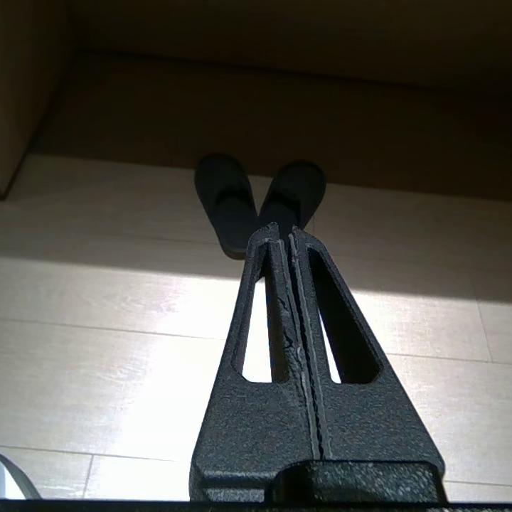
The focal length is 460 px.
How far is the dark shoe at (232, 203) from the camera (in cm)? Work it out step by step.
Actual size ≈ 9.7 cm
Opposite edges: (207, 215), (251, 195)
Apparent size = √((251 − 207)² + (215 − 195)²) = 48 px
Depth = focal length × actual size / apparent size = 460 × 9.7 / 48 = 93.0 cm
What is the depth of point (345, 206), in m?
0.949
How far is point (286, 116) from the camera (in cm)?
108.8
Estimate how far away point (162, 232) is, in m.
0.880
